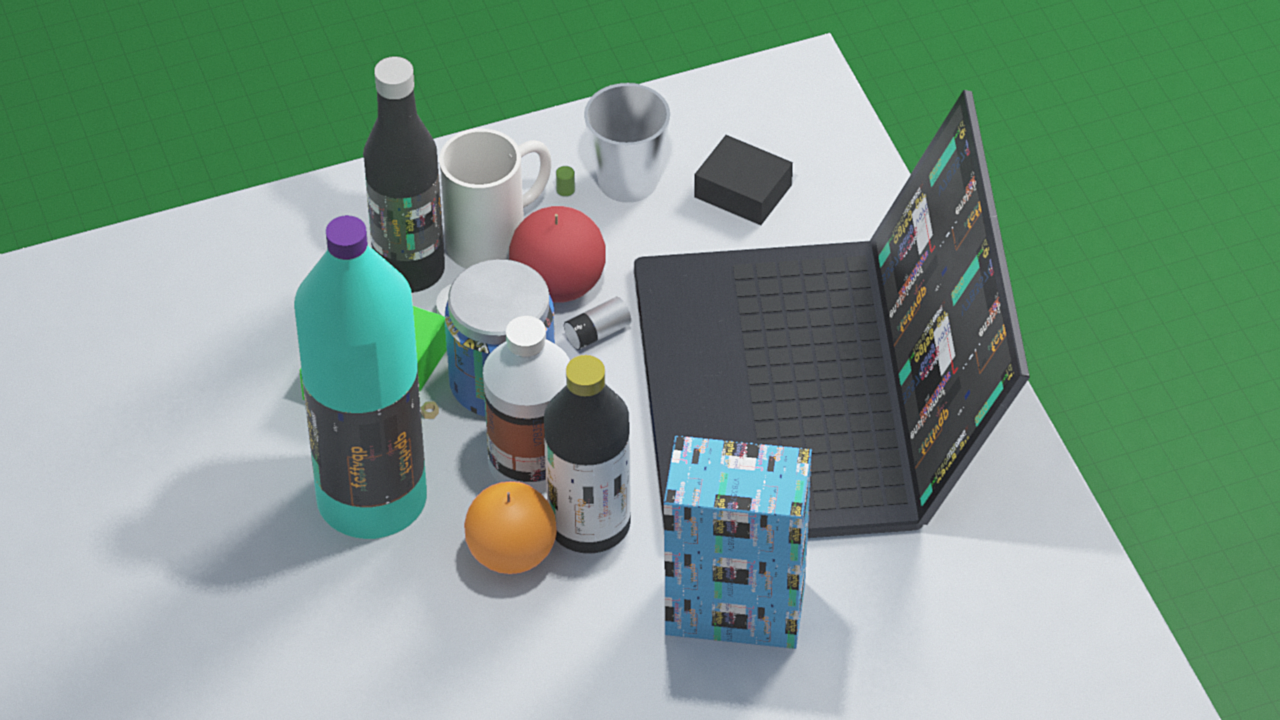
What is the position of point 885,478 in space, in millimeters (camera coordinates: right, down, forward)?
(194, 94, 2991)

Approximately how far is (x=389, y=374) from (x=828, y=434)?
39.0 centimetres

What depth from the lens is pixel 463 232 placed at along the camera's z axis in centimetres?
312.2

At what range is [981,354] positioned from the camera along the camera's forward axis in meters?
2.909

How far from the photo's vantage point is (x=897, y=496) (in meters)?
2.980

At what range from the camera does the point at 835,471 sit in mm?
2998

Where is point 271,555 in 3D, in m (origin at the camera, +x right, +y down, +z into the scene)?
(-0.288, 0.153, 2.962)

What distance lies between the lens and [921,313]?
3031mm

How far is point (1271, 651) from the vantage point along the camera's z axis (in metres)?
3.976

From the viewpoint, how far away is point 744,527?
9.164 feet

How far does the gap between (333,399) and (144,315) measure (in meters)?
0.337

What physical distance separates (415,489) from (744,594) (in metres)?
0.285

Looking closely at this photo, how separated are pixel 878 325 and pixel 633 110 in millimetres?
289

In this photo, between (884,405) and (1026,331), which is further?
(1026,331)

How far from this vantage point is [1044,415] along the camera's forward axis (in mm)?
3049

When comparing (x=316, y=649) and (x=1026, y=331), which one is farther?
(x=1026, y=331)

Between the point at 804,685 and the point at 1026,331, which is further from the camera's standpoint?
the point at 1026,331
